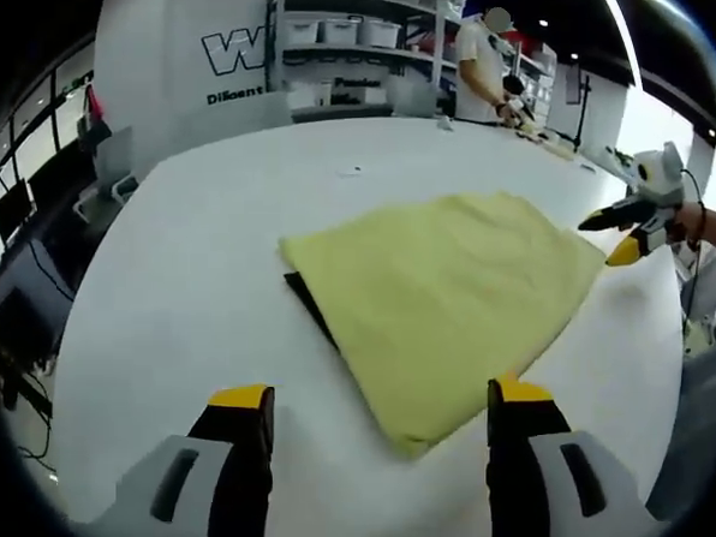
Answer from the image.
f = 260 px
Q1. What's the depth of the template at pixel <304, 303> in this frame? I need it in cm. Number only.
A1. 19.2

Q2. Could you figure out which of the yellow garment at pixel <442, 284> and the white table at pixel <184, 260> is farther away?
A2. white table

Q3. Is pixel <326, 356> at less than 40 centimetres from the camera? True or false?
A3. True.

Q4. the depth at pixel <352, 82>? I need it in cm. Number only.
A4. 219.2

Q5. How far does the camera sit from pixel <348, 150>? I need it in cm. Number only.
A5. 50.7

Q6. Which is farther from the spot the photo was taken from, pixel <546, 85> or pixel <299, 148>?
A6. pixel <546, 85>

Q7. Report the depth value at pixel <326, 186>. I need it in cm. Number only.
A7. 35.5

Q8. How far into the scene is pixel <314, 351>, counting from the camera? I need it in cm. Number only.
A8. 16.1

